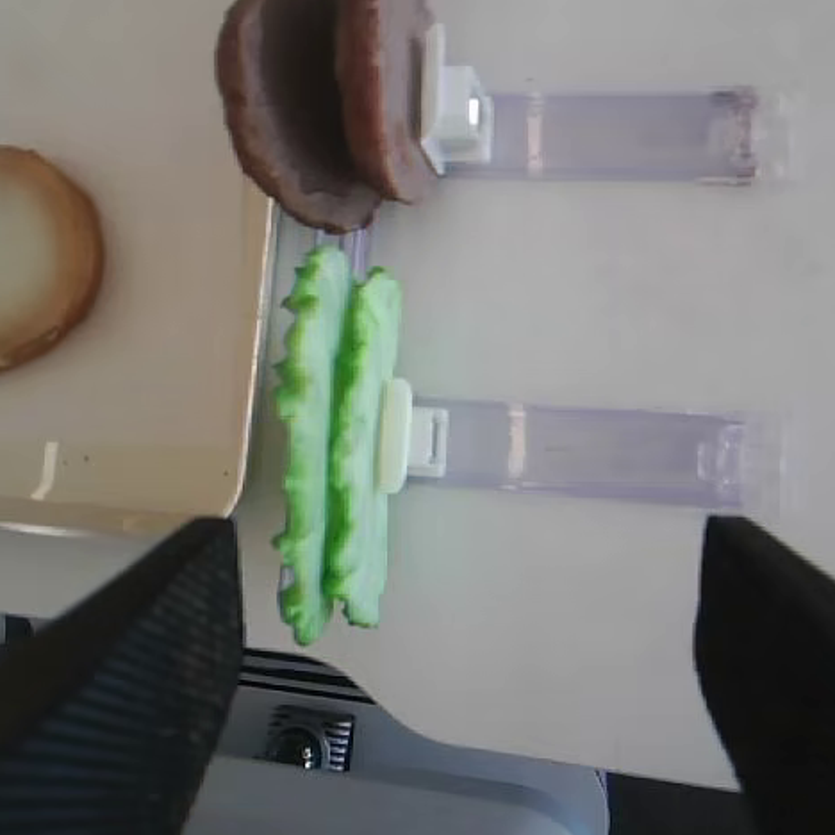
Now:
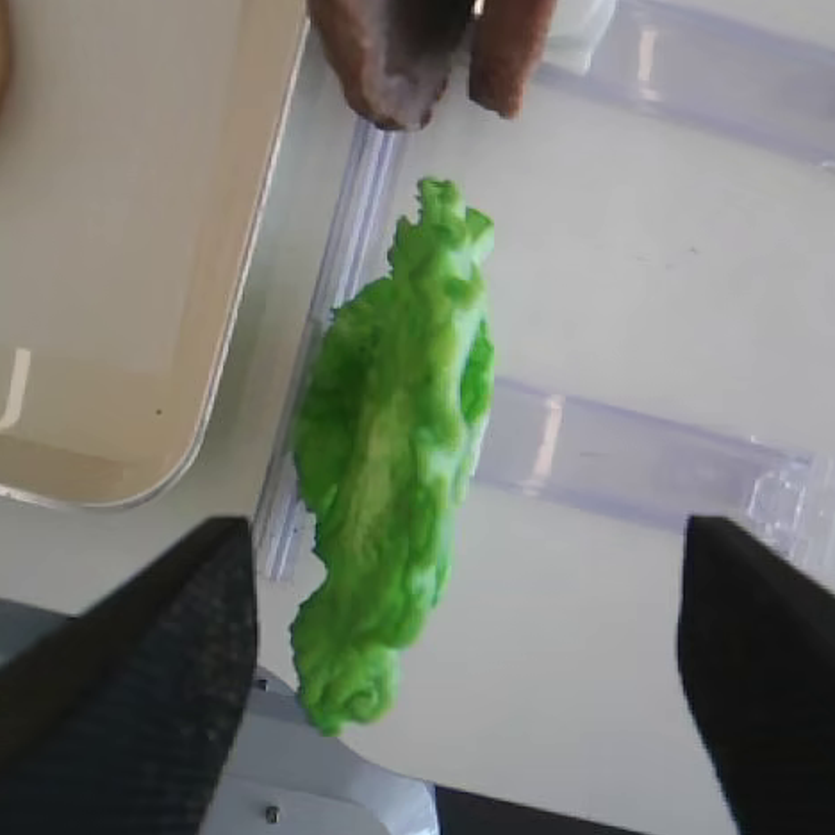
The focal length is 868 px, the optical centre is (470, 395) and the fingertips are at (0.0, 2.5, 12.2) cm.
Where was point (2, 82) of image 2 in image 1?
[97, 265]
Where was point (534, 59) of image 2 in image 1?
[386, 155]
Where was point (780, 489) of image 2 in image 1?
[722, 450]
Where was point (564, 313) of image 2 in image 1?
[510, 340]
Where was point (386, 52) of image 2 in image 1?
[299, 179]
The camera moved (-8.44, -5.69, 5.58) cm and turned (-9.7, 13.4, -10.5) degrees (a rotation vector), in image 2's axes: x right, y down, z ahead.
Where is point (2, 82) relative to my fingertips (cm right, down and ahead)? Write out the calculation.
In image 1: (97, 265)
Lens distortion: small
Corrected for the turn = (97, 265) rotated by (9.7, -13.4, 10.5) degrees = (-151, -24)
Parallax in x = -151 − 2 = -153 px
Pixels from centre = -151 − 470 = -621 px
Depth = (focal length × move right − pixels from centre × move ahead) ÷ parallax = (868 × (-8.44) − (-621) × 5.58) ÷ (-153) = (-7325.92 − (-3465.18)) ÷ (-153) = -3860.74 ÷ (-153) = 25.2 cm
Right of the camera ≈ -13.4 cm
Down from the camera ≈ -9.0 cm
Offset = (right, down, depth) − fingertips = (-13.4, -9.0, 25.2) − (0.0, 2.5, 12.2) = (-13.4, -11.5, 13.0) cm
Would closing now pinch that exact spot? no
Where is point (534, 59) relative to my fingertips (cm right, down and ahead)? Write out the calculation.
In image 1: (386, 155)
Lens distortion: small
Corrected for the turn = (386, 155) rotated by (9.7, -13.4, 10.5) degrees = (226, -62)
Parallax in x = 226 − 534 = -308 px
Pixels from centre = 226 − 470 = -244 px
Depth = (focal length × move right − pixels from centre × move ahead) ÷ parallax = (868 × (-8.44) − (-244) × 5.58) ÷ (-308) = (-7325.92 − (-1361.52)) ÷ (-308) = -5964.4 ÷ (-308) = 19.4 cm
Right of the camera = (x − centre x) × depth ÷ focal length = (534 − 470) × 19.4 ÷ 868 = 1.4 cm
Down from the camera = (y − centre y) × depth ÷ focal length = (59 − 395) × 19.4 ÷ 868 = -7.5 cm
Offset = (right, down, depth) − fingertips = (1.4, -7.5, 19.4) − (0.0, 2.5, 12.2) = (1.4, -10.0, 7.2) cm
Would closing now pinch that exact spot? no
